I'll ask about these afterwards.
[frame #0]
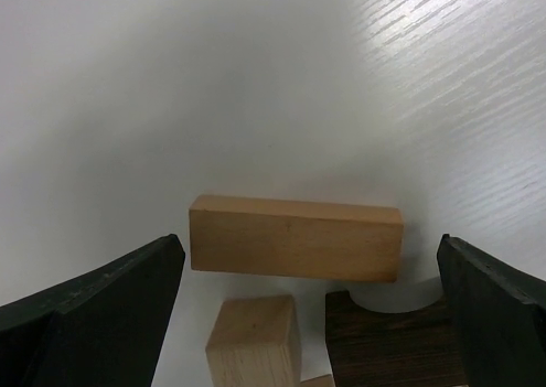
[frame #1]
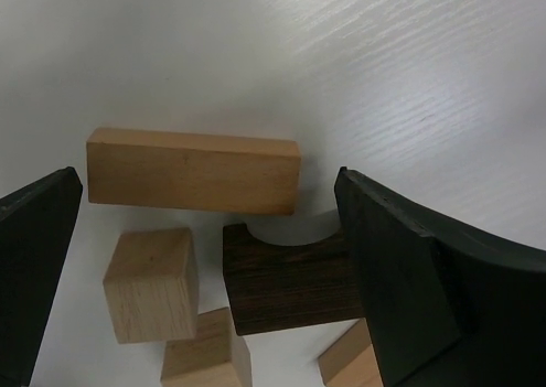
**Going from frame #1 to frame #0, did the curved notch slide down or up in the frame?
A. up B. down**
B

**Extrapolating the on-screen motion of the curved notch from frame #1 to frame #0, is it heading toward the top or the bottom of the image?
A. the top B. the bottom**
B

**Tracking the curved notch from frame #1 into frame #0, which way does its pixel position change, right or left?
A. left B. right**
B

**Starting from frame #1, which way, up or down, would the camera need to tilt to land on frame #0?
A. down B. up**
B

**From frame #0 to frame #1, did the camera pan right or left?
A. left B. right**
B

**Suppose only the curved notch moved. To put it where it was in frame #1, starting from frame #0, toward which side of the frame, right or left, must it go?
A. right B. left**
B

